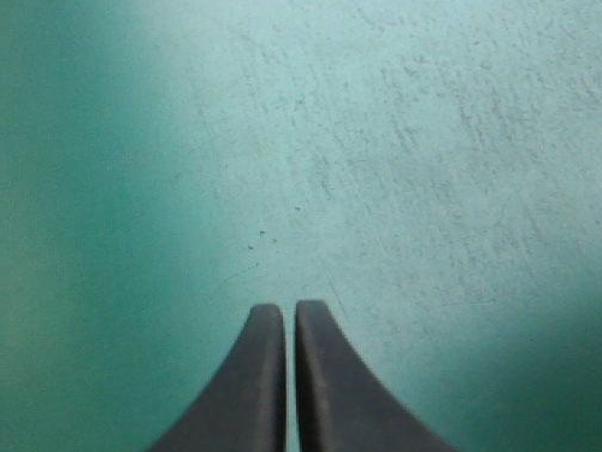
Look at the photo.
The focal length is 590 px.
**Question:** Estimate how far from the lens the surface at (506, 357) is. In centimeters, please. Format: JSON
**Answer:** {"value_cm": 35}

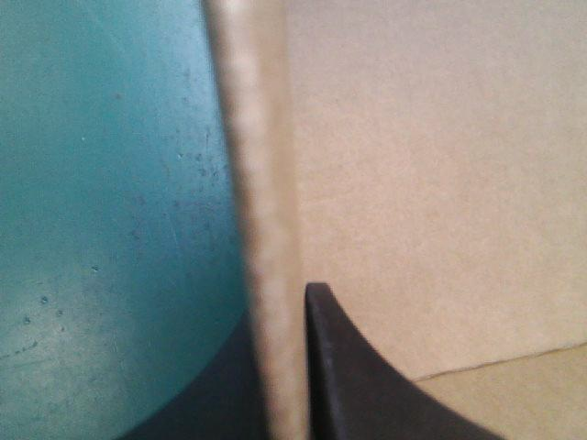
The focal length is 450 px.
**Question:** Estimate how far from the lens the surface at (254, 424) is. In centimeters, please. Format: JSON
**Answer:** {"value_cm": 6}

